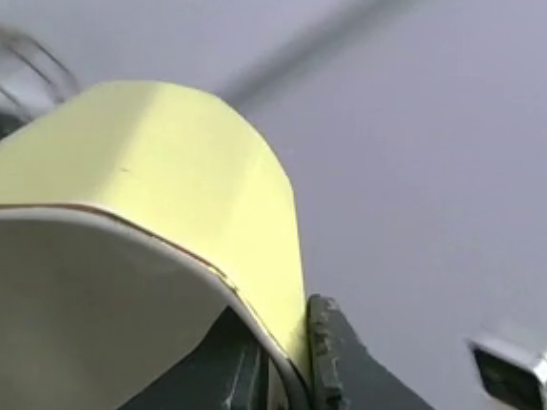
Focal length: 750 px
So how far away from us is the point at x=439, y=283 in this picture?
about 939 millimeters
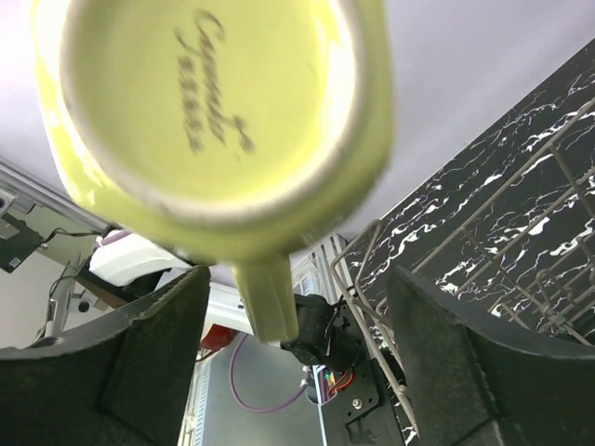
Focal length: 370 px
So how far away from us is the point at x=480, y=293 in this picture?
about 488 millimeters
